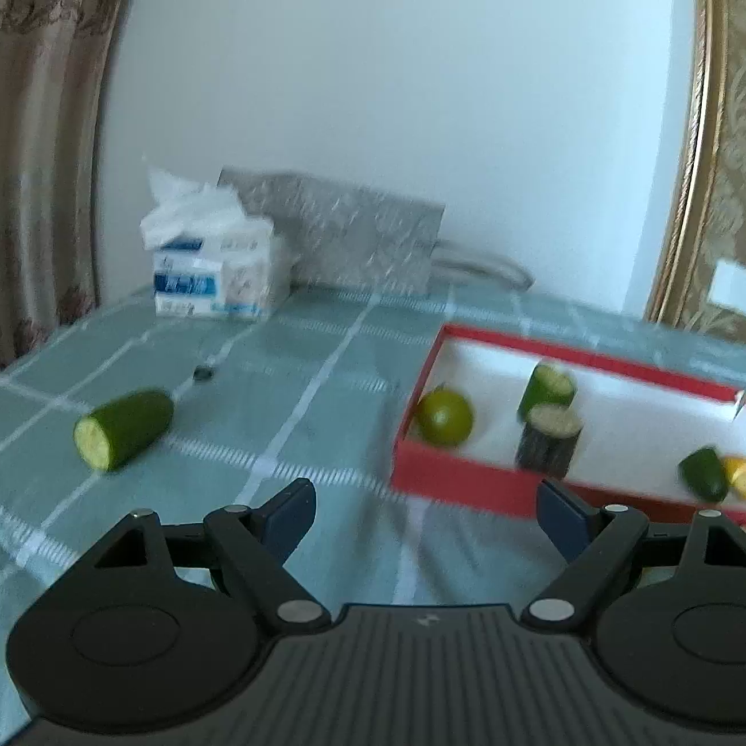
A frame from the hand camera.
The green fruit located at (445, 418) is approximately 1.3 inches in width.
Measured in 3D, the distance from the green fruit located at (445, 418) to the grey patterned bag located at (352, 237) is 13.0 inches.
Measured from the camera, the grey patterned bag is 19.4 inches away.
